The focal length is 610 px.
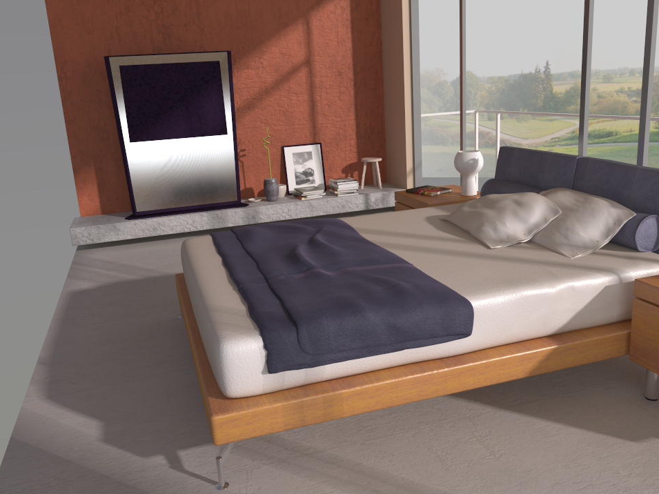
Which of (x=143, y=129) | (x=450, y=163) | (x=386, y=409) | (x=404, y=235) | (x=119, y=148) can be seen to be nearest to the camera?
(x=386, y=409)

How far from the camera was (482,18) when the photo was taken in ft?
71.4

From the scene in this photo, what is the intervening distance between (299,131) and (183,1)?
71.0 inches

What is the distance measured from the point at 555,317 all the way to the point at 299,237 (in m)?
1.52

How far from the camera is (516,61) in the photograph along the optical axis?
71.3 ft

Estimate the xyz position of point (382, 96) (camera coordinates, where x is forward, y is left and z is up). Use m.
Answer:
(7.14, -0.62, 1.75)

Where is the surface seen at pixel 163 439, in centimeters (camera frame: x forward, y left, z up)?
(270, 73, -85)

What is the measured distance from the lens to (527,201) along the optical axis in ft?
11.3

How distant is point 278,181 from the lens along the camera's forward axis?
6997mm

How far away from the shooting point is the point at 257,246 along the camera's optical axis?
11.5ft

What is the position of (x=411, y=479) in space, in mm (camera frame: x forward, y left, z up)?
(2336, -313, -886)

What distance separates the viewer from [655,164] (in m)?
20.9

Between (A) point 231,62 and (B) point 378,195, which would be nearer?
(A) point 231,62

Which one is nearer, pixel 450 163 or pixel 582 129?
pixel 582 129

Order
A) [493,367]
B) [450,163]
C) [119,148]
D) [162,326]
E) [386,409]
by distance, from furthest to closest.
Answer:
[450,163], [119,148], [162,326], [386,409], [493,367]

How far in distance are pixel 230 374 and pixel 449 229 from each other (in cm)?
189

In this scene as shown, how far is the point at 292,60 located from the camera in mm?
6732

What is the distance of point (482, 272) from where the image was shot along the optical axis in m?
2.90

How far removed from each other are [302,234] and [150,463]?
1.62 m

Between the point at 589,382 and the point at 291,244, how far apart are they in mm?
1690

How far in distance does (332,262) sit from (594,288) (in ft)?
4.03

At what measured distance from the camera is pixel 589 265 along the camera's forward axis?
290 cm
